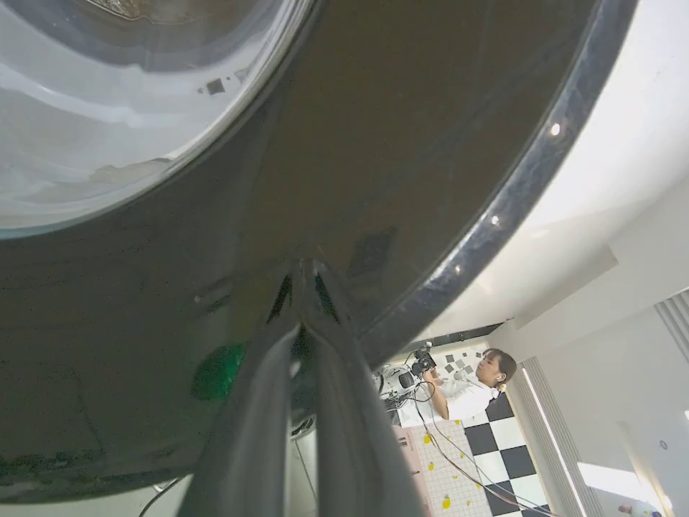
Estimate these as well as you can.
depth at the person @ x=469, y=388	213.3 centimetres
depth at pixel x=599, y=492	385.7 centimetres
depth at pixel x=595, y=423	374.7 centimetres
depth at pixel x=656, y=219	242.5 centimetres
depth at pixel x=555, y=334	377.2 centimetres
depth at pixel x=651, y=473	323.5 centimetres
